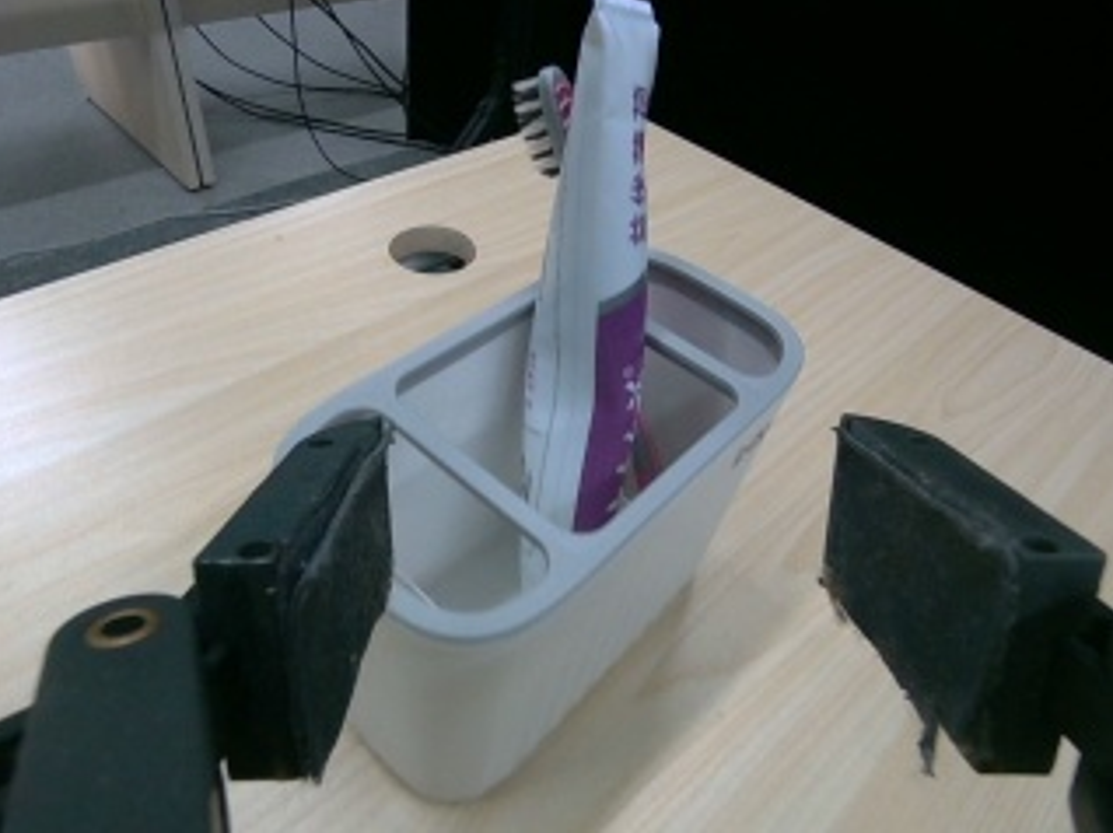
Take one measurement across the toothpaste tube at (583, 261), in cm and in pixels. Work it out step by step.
Real size ≈ 2.6 cm
Edges: (548, 259), (646, 265)
Apparent size = √((646 − 548)² + (265 − 259)²) = 98 px
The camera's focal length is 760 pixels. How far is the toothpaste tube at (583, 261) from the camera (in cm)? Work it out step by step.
Depth = focal length × real size ÷ apparent size = 760 × 2.6 ÷ 98 = 20.2 cm
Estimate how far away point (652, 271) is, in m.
0.251
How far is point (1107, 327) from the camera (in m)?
0.789
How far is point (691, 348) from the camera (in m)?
0.219
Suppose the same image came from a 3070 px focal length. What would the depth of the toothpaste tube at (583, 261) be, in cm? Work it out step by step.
Depth = focal length × real size ÷ apparent size = 3070 × 2.6 ÷ 98 = 81.4 cm
